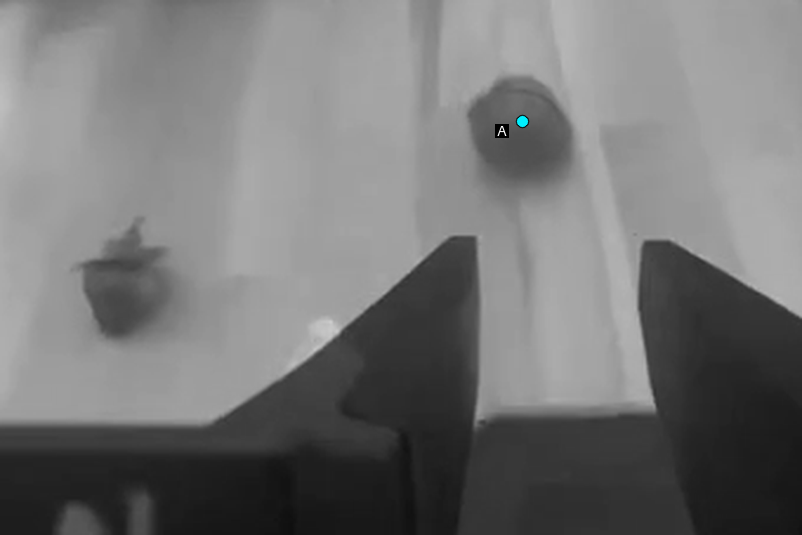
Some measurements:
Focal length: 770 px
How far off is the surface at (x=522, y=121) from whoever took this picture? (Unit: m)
0.345

